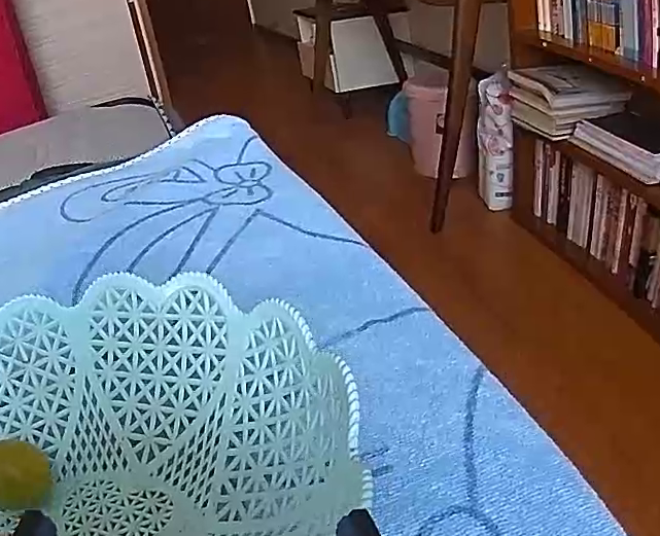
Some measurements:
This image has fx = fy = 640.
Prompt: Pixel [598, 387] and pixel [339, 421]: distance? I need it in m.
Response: Straight line: 1.28 meters.

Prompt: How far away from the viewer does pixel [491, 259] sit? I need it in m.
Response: The depth is 1.74 meters.

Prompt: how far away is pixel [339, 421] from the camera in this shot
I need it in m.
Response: Approximately 0.16 meters.

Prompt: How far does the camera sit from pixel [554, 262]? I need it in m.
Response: I'd estimate 1.71 meters.

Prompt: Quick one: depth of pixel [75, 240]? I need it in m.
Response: Depth: 0.40 meters.

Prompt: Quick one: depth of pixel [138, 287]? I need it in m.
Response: It's 0.24 meters away.

